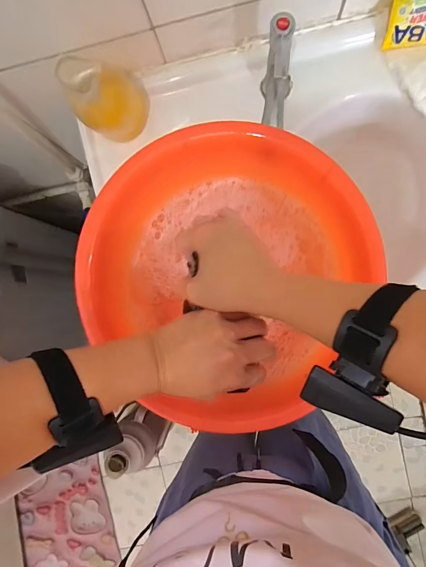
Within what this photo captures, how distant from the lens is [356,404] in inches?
9.00

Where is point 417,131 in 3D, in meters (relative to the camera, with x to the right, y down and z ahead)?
(0.317, -0.230, 0.538)

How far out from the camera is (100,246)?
445 millimetres

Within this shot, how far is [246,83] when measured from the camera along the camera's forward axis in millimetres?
528

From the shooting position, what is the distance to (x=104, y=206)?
0.435 metres

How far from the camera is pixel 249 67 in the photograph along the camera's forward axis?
52.6cm

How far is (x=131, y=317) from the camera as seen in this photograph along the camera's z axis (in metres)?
0.506

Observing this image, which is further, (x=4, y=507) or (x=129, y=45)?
(x=4, y=507)

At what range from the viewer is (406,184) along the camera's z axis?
58.4cm

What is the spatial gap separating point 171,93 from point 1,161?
1.321 feet

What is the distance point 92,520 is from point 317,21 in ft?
5.169

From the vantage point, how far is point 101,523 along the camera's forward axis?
1240 mm

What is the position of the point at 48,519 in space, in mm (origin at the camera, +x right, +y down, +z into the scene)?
(-619, 896, 1262)

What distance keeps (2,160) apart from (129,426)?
2.328ft

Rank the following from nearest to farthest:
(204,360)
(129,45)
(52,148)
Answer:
(204,360) < (129,45) < (52,148)

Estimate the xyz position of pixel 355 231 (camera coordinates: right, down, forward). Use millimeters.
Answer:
(175, -60, 417)

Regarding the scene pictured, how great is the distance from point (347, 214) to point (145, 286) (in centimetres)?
29.8

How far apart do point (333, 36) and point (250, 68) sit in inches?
4.94

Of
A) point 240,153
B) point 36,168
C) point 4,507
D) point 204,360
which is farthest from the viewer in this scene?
point 4,507

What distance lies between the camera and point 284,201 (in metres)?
0.497

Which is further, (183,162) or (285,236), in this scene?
(285,236)

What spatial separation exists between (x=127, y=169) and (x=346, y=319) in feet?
1.040

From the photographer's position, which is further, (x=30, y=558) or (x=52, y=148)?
(x=30, y=558)
